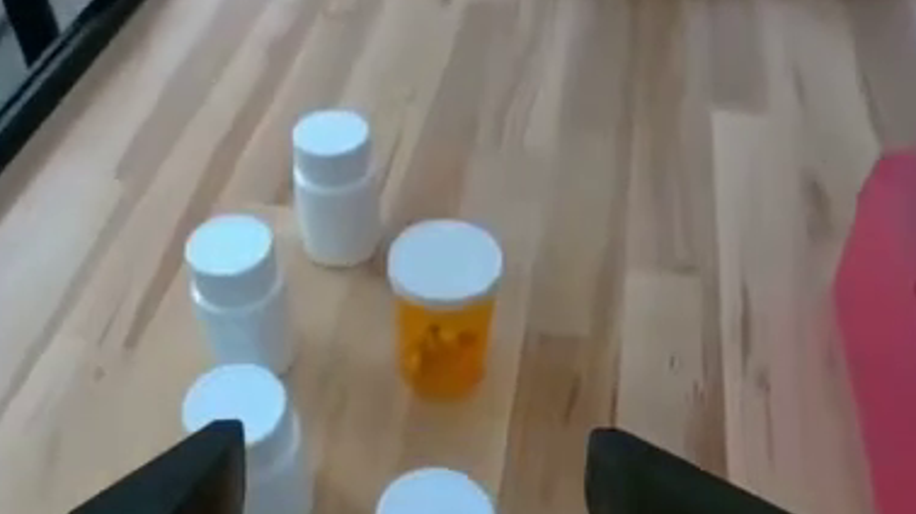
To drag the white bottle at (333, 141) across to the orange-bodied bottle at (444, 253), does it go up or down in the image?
down
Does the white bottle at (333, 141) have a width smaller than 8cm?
Yes
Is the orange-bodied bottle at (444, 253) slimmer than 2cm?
No
